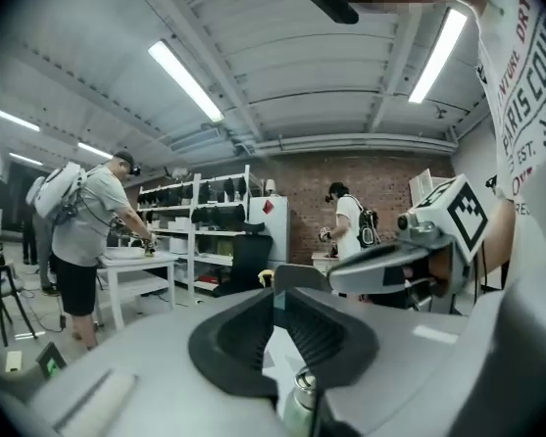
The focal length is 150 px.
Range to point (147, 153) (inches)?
111.0 inches.
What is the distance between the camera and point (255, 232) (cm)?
189.1 centimetres.
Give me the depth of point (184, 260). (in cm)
232.1 centimetres.
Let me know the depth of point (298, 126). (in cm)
238.9 centimetres.
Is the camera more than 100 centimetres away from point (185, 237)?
Yes.
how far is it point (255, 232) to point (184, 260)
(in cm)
147.4 centimetres.
